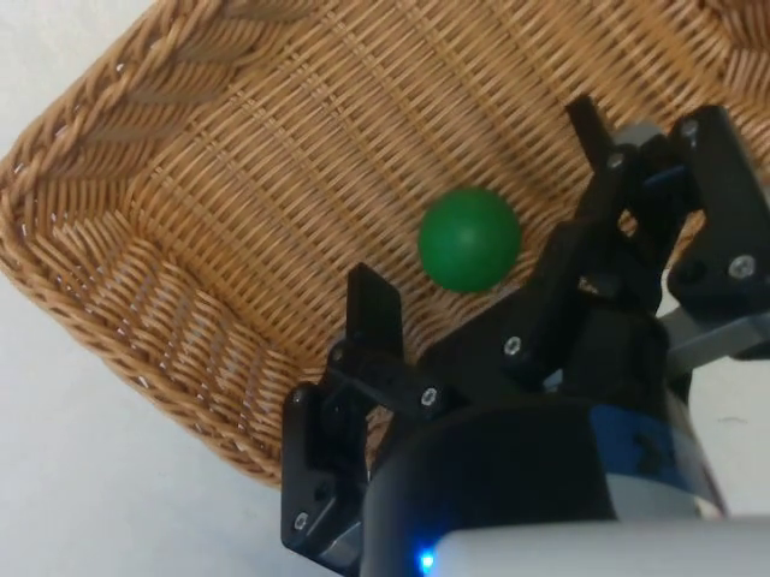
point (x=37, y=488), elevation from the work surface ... 0cm
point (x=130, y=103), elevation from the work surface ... 4cm
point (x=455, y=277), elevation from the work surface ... 3cm
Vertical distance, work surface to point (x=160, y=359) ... 5cm
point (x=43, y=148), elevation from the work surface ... 6cm
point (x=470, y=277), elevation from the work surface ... 4cm
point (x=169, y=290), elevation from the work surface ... 2cm
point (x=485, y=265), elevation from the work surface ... 4cm
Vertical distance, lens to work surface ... 32cm
